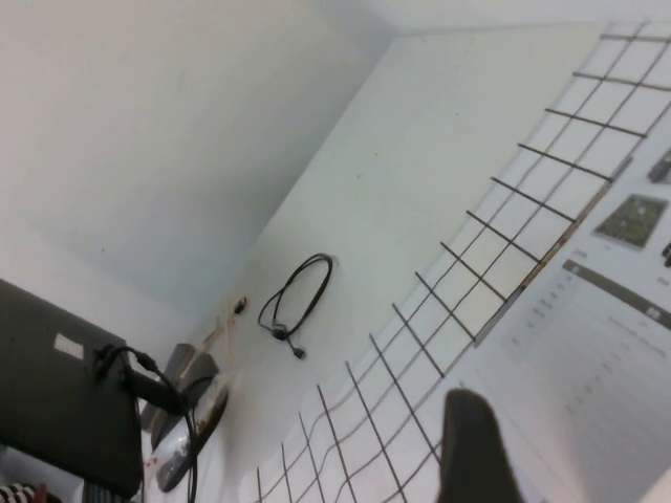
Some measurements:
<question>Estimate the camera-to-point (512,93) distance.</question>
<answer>Around 69.2 cm.</answer>
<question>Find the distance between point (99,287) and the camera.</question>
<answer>Around 125.7 cm.</answer>
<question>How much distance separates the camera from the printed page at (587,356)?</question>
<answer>Around 39.0 cm.</answer>
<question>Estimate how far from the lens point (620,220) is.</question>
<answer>Around 43.5 cm.</answer>
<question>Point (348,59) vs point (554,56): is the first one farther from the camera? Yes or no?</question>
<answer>Yes.</answer>
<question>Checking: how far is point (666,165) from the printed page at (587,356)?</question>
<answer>Around 14.4 cm.</answer>
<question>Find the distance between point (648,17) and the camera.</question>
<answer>Around 53.9 cm.</answer>
